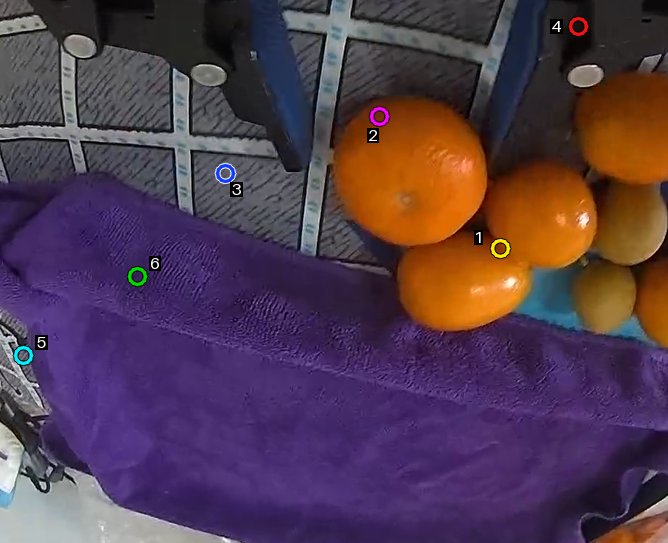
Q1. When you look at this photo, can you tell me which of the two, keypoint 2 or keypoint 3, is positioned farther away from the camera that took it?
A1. keypoint 3

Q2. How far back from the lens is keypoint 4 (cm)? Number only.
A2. 6.0

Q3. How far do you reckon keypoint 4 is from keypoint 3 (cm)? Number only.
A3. 10.7

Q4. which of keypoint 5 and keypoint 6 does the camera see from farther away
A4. keypoint 5

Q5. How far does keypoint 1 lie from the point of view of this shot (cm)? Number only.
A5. 12.1

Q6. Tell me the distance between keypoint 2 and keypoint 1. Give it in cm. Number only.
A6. 5.0

